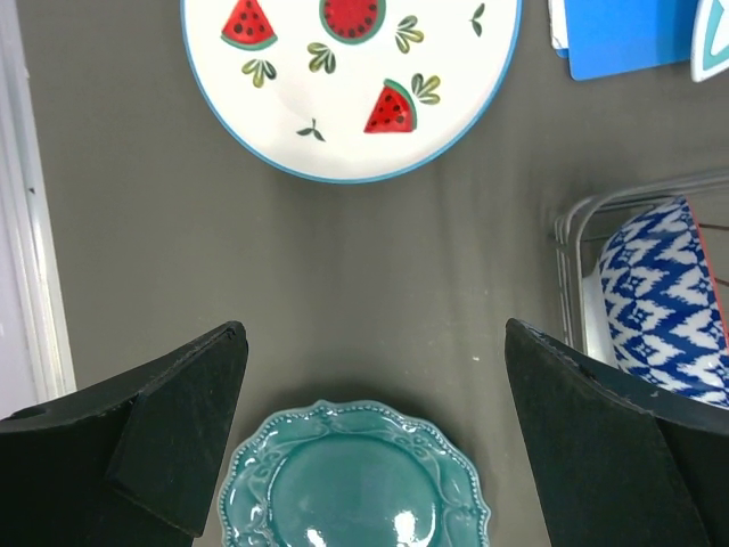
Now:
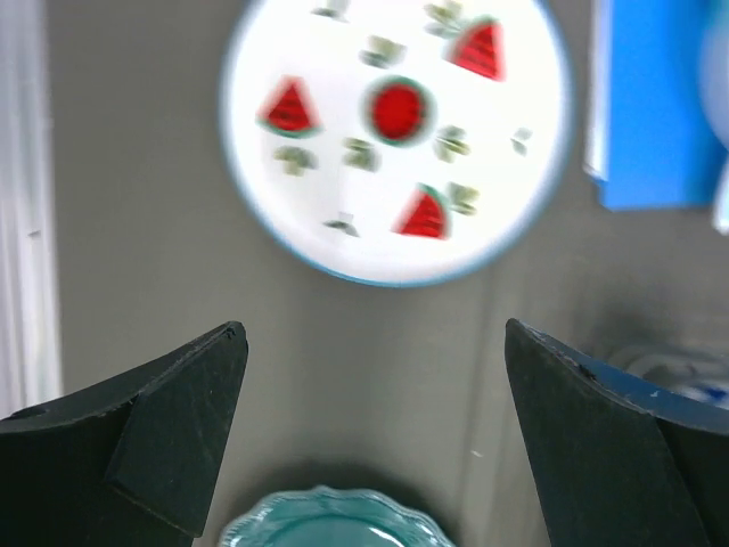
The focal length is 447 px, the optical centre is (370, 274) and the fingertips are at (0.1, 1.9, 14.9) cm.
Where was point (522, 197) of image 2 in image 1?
[483, 77]
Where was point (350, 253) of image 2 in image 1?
[323, 157]
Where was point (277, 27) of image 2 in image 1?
out of view
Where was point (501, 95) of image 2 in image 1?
out of view
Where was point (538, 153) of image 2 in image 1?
[496, 31]
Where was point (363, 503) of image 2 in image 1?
[365, 416]
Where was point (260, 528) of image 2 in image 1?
[266, 451]
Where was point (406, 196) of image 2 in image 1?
[370, 94]
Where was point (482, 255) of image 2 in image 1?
[449, 141]
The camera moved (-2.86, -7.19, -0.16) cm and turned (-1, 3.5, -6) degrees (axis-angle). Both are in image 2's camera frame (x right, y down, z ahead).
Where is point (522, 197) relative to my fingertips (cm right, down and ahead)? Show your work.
In image 1: (483, 77)
Lens distortion: small
Corrected for the turn = (483, 77) rotated by (1, -3.5, 6) degrees = (475, 82)
Shift in y = 82 − 197 = -115 px
Pixels from centre = 82 − 274 = -192 px
Depth = (focal length × move down − pixels from centre × move ahead) ÷ shift = (447 × (-7.19) − (-192) × (-0.16)) ÷ (-115) = (-3213.93 − 30.72) ÷ (-115) = -3244.65 ÷ (-115) = 28.2 cm
Right of the camera = (x − centre x) × depth ÷ focal length = (522 − 370) × 28.2 ÷ 447 = 9.6 cm
Down from the camera = (y − centre y) × depth ÷ focal length = (197 − 274) × 28.2 ÷ 447 = -4.9 cm
Offset = (right, down, depth) − fingertips = (9.6, -4.9, 28.2) − (0.1, 1.9, 14.9) = (9.5, -6.8, 13.3) cm
Would closing now pinch that exact spot? no
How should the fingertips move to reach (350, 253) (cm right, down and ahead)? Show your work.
In image 1: (323, 157)
Lens distortion: small
Corrected for the turn = (323, 157) rotated by (1, -3.5, 6) degrees = (308, 142)
Shift in y = 142 − 253 = -111 px
Pixels from centre = 142 − 274 = -132 px
Depth = (focal length × move down − pixels from centre × move ahead) ÷ shift = (447 × (-7.19) − (-132) × (-0.16)) ÷ (-111) = (-3213.93 − 21.12) ÷ (-111) = -3235.05 ÷ (-111) = 29.1 cm
Right of the camera = (x − centre x) × depth ÷ focal length = (350 − 370) × 29.1 ÷ 447 = -1.3 cm
Down from the camera = (y − centre y) × depth ÷ focal length = (253 − 274) × 29.1 ÷ 447 = -1.4 cm
Offset = (right, down, depth) − fingertips = (-1.3, -1.4, 29.1) − (0.1, 1.9, 14.9) = (-1.4, -3.3, 14.2) cm
Would closing now pinch that exact spot? no
